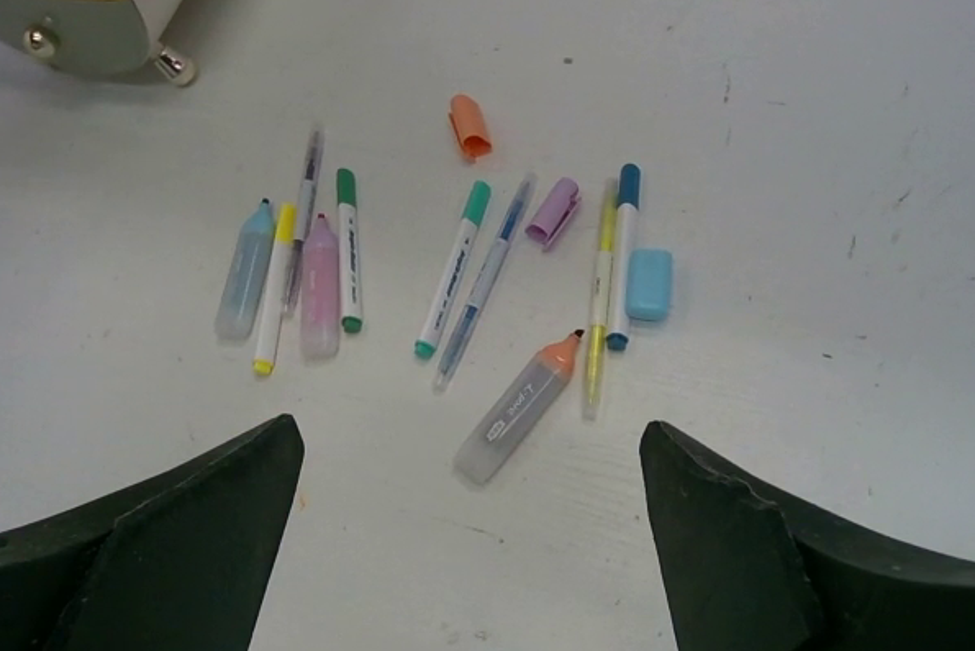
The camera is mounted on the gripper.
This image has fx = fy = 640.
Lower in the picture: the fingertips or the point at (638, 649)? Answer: the point at (638, 649)
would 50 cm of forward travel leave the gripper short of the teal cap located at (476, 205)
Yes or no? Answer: no
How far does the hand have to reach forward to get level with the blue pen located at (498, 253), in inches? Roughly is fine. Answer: 9 in
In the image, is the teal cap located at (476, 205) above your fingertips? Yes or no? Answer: yes
